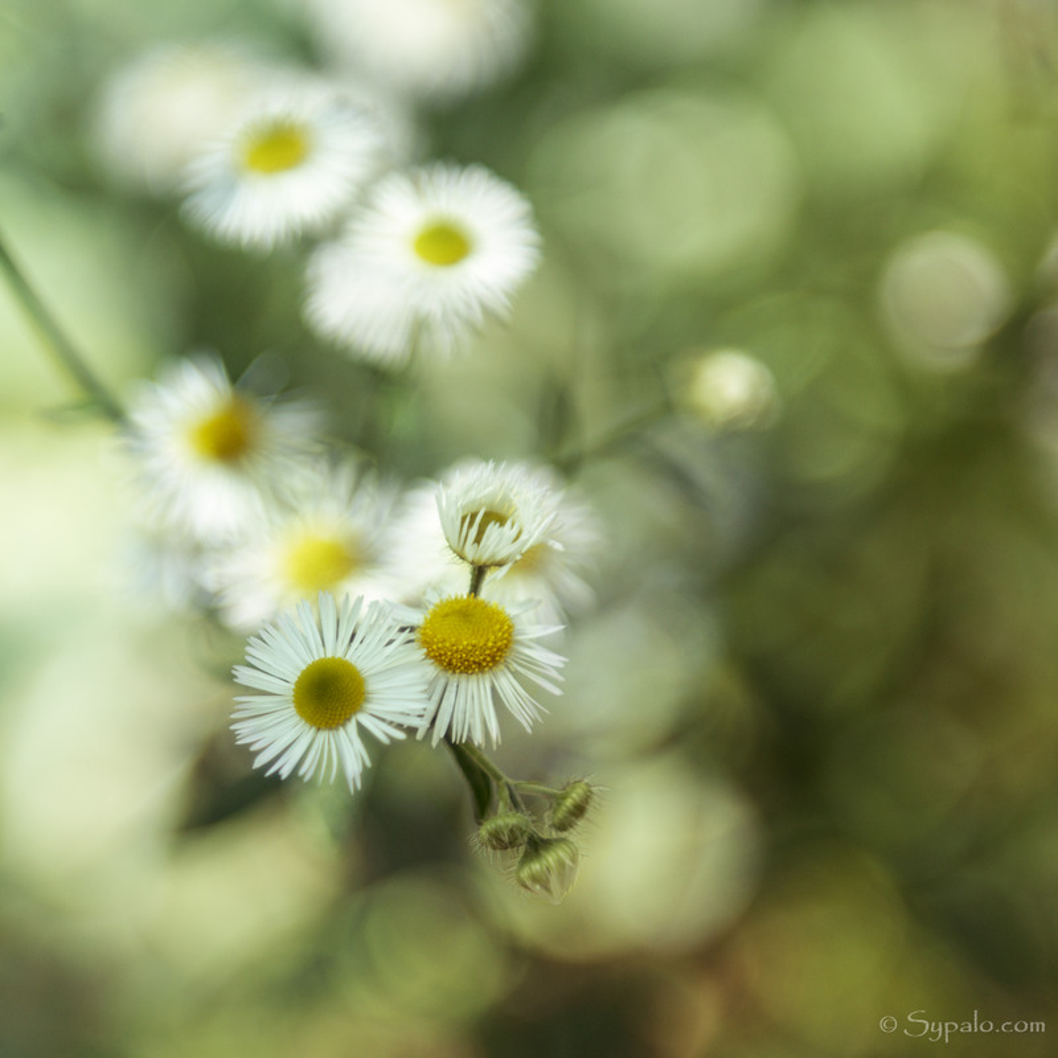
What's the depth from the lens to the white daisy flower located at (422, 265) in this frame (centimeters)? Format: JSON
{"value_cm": 10.4}
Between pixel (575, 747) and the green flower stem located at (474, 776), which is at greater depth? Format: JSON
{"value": "pixel (575, 747)"}
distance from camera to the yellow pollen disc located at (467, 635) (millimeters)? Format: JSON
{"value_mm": 85}
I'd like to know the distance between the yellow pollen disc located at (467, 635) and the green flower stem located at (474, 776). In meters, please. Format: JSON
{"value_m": 0.011}
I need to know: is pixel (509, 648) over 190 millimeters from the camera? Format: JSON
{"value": false}
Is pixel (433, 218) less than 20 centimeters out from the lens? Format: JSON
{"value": true}
